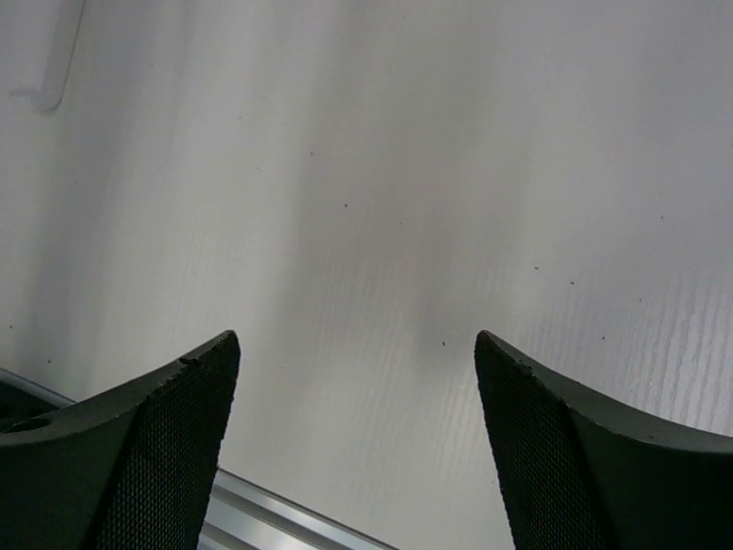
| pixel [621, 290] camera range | 23.8 centimetres |
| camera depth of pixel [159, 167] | 36.9 centimetres |
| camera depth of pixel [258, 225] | 32.9 centimetres |
